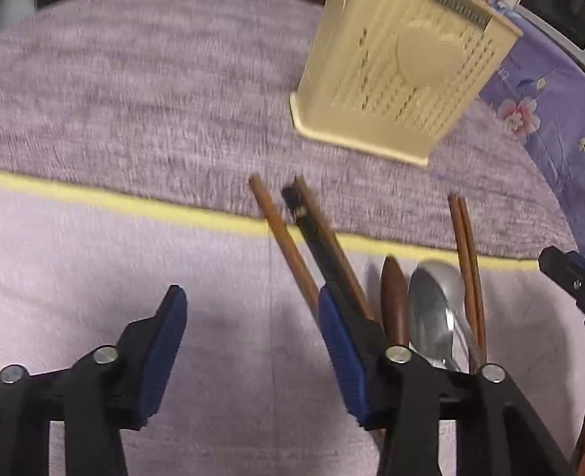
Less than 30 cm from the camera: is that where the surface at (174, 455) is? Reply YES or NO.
YES

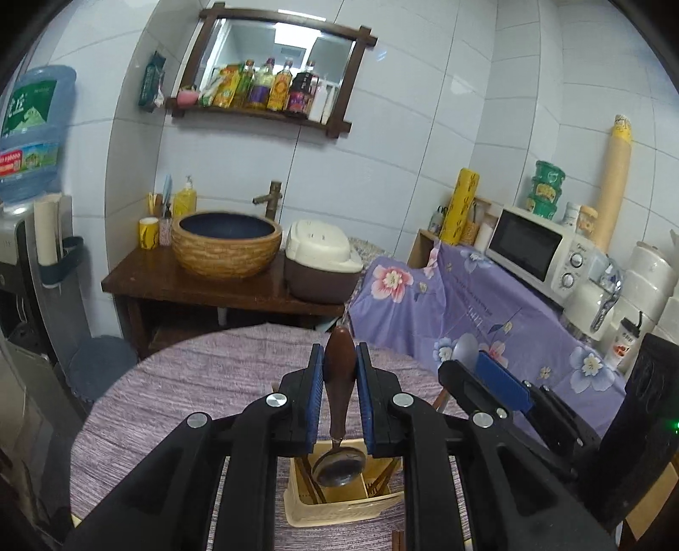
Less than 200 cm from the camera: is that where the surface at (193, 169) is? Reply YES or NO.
YES

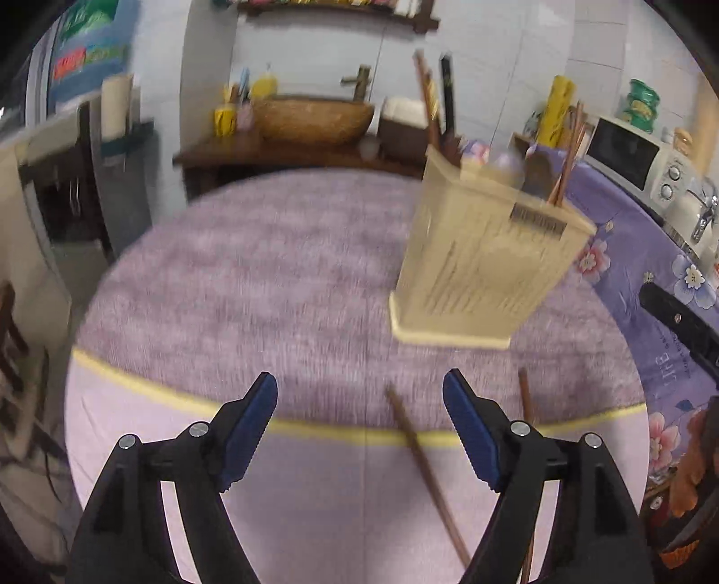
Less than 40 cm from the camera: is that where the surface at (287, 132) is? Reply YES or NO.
NO

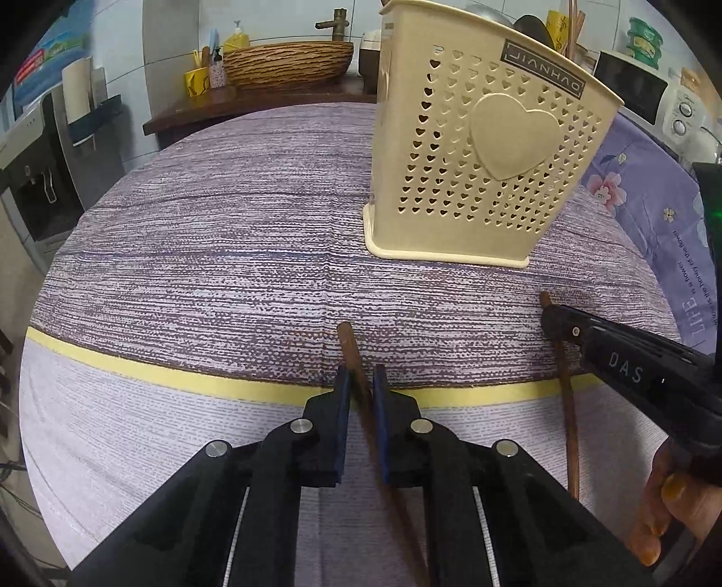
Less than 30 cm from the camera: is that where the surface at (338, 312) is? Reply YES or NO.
YES

